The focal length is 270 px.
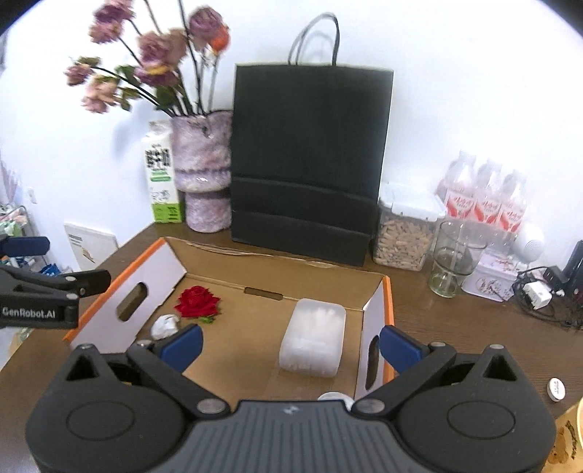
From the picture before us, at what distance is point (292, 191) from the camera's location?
44.8 cm

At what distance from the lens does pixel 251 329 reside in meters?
0.348

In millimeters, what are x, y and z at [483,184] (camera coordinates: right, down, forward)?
(356, -147, 398)

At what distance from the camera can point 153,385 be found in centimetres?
6.5

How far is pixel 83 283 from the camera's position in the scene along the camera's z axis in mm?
152

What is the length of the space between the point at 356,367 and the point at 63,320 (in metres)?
0.299

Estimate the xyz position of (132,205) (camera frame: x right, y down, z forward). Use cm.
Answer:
(-50.7, -18.2, 73.8)

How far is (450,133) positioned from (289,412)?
1.746 feet

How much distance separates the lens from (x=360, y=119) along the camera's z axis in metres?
0.344

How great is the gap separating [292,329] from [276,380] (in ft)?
0.205

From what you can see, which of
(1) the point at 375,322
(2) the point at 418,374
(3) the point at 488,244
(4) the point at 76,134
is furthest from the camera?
(4) the point at 76,134

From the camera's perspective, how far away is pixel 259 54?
413 millimetres

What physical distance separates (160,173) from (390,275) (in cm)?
51.3

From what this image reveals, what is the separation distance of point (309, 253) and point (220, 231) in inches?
7.75

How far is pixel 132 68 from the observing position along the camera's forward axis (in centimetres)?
35.6

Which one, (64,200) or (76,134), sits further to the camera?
(64,200)

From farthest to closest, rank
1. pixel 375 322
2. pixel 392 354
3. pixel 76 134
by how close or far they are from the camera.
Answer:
pixel 76 134 > pixel 375 322 > pixel 392 354

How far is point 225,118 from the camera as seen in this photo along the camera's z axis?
1.410 ft

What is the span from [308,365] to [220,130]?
41.1 cm

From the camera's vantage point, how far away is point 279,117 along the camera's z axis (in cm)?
38.5

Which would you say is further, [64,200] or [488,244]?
[64,200]

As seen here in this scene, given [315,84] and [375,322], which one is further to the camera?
[315,84]

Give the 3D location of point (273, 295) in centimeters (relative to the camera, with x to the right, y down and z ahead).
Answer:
(-2.8, 4.9, 40.0)
